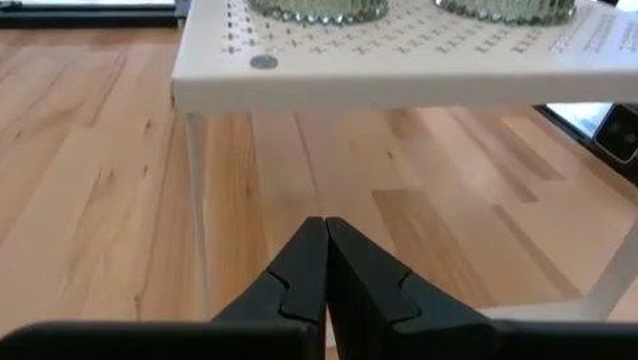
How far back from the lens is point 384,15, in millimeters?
204 mm
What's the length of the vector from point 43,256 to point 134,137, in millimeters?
155 mm
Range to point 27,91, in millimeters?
450 mm
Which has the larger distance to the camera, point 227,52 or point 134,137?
point 134,137
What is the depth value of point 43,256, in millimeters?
264 mm
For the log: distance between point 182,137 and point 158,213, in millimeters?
110 mm
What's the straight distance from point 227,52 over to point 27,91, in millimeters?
427 mm
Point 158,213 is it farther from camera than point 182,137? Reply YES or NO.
NO
